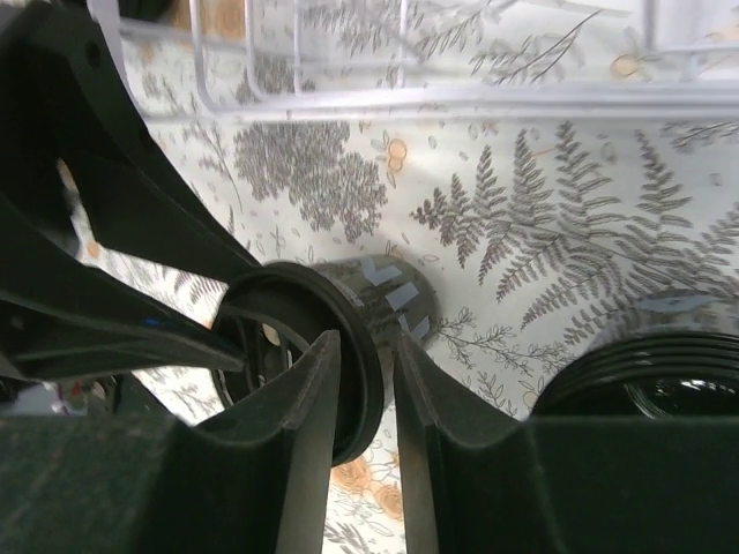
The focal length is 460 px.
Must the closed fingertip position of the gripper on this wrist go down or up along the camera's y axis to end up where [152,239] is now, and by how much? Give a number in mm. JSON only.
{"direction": "up", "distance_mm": 37}

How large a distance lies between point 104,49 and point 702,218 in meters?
0.224

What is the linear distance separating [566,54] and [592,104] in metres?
0.024

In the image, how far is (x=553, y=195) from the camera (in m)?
0.207

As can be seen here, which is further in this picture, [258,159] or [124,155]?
[258,159]

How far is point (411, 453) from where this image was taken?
92 mm

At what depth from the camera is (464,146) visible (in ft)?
0.730

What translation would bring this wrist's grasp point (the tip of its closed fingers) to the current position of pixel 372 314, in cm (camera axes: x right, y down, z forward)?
(0.2, -0.6, 3.3)

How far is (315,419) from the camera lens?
0.094 metres

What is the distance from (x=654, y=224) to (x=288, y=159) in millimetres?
202

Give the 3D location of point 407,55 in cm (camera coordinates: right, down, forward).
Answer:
(1.9, -11.3, 22.6)

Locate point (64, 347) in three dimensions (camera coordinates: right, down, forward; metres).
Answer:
(-0.107, 0.023, 0.158)

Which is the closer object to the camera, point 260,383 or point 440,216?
point 260,383

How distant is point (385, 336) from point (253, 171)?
0.173 metres

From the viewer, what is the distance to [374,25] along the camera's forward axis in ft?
0.758

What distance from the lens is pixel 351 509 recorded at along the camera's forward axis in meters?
0.335

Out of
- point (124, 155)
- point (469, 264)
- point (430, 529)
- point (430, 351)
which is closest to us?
point (430, 529)

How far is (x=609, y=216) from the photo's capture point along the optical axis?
7.75 inches

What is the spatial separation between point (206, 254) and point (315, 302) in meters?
0.057

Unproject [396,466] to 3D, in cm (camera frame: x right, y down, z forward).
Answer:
(1.8, 12.2, 30.0)

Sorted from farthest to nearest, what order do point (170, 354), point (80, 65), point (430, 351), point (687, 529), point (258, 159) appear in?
1. point (258, 159)
2. point (430, 351)
3. point (170, 354)
4. point (80, 65)
5. point (687, 529)

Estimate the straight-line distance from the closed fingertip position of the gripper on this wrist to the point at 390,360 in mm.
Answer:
36

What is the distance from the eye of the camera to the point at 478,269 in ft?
0.771

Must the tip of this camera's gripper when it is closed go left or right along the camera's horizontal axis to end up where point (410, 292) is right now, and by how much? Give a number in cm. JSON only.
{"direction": "right", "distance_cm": 2.1}

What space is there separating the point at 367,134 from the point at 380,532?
10.75 inches

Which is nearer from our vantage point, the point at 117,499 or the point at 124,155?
the point at 117,499

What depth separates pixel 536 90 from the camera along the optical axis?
199mm
